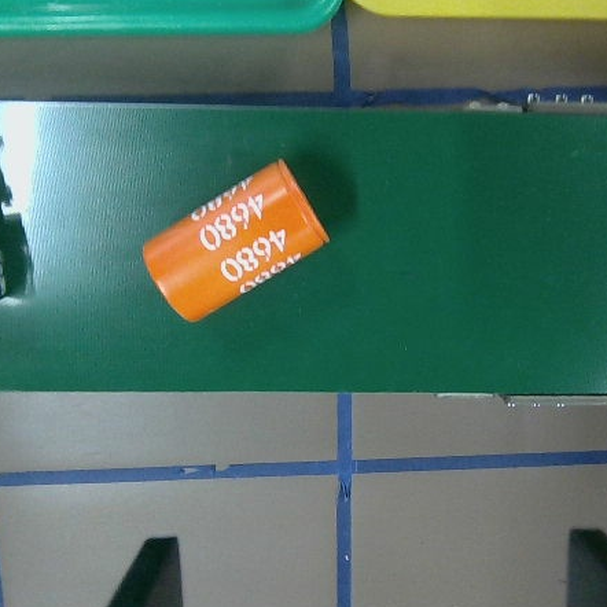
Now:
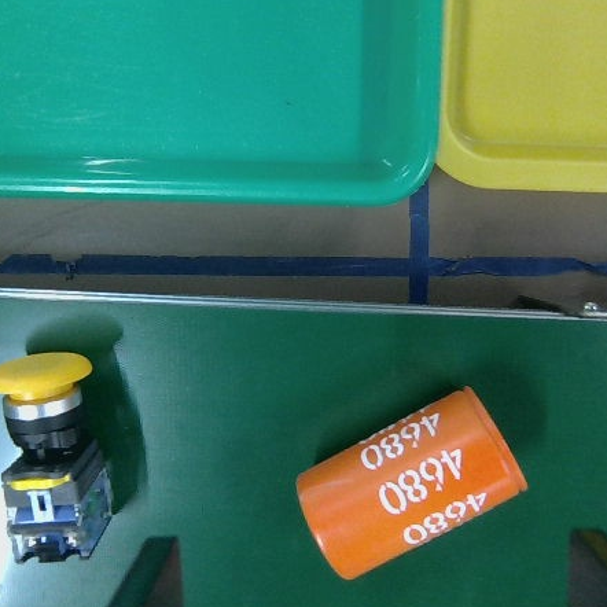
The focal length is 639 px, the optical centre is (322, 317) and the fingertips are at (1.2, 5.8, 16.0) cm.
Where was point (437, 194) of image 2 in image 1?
[356, 31]
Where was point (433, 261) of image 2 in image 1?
[354, 93]
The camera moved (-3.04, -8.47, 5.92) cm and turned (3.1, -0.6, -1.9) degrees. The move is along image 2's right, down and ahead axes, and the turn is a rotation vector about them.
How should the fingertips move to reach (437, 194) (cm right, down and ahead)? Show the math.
Match in image 1: (356, 31)
Lens distortion: small
Corrected for the turn = (356, 31) rotated by (-3.1, 0.6, 1.9) degrees = (371, 73)
Parallax in y = 73 - 194 = -121 px
Pixels from centre = 73 - 317 = -244 px
Depth = (focal length * move down - pixels from centre * move ahead) / parallax = (639 * (-8.47) - (-244) * 5.92) / (-121) = (-5412.33 - (-1444.48)) / (-121) = -3967.85 / (-121) = 32.8 cm
Right of the camera = (x - centre x) * depth / focal length = (437 - 322) * 32.8 / 639 = 5.9 cm
Down from the camera = (y - centre y) * depth / focal length = (194 - 317) * 32.8 / 639 = -6.3 cm
Offset = (right, down, depth) - fingertips = (5.9, -6.3, 32.8) - (1.2, 5.8, 16.0) = (4.7, -12.1, 16.8) cm
Is that point where the fingertips would close? no
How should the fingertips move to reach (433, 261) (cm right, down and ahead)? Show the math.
Match in image 1: (354, 93)
Lens distortion: small
Corrected for the turn = (354, 93) rotated by (-3.1, 0.6, 1.9) degrees = (367, 132)
Parallax in y = 132 - 261 = -129 px
Pixels from centre = 132 - 317 = -185 px
Depth = (focal length * move down - pixels from centre * move ahead) / parallax = (639 * (-8.47) - (-185) * 5.92) / (-129) = (-5412.33 - (-1095.2)) / (-129) = -4317.13 / (-129) = 33.5 cm
Right of the camera = (x - centre x) * depth / focal length = (433 - 322) * 33.5 / 639 = 5.8 cm
Down from the camera = (y - centre y) * depth / focal length = (261 - 317) * 33.5 / 639 = -2.9 cm
Offset = (right, down, depth) - fingertips = (5.8, -2.9, 33.5) - (1.2, 5.8, 16.0) = (4.6, -8.7, 17.5) cm
Is that point where the fingertips would close? no
